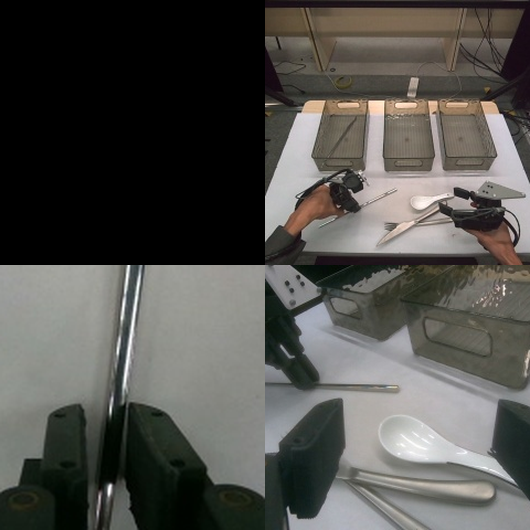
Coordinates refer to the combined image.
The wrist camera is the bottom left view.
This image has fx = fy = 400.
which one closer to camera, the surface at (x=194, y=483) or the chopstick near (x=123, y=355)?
the surface at (x=194, y=483)

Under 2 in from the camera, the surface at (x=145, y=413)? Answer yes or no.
no

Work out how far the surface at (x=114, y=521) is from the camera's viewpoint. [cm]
11.0 cm

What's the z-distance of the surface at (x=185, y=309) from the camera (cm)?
11.2 cm

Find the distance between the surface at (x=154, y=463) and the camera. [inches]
2.9 in

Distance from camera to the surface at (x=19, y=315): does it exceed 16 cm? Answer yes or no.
no

